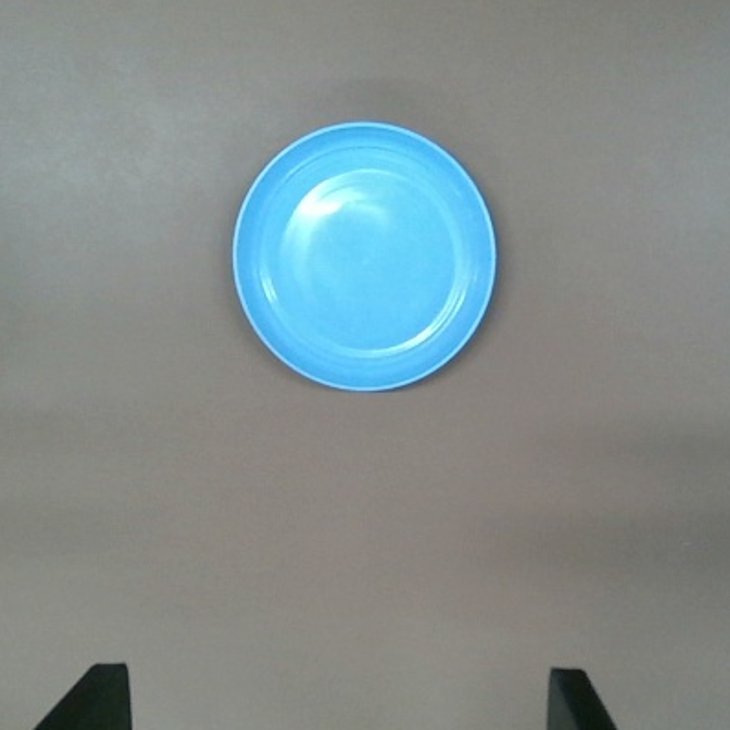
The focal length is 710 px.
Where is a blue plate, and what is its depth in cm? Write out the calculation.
Position in the image: (362, 237)
Edges: (364, 123), (364, 389)
Apparent size = 389 − 123 = 266 px
Real size ≈ 19.9 cm
Depth = focal length × real size / apparent size = 710 × 19.9 / 266 = 53.1 cm
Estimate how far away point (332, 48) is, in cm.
52.3
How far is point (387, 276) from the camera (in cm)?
55.2
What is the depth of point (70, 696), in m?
0.13
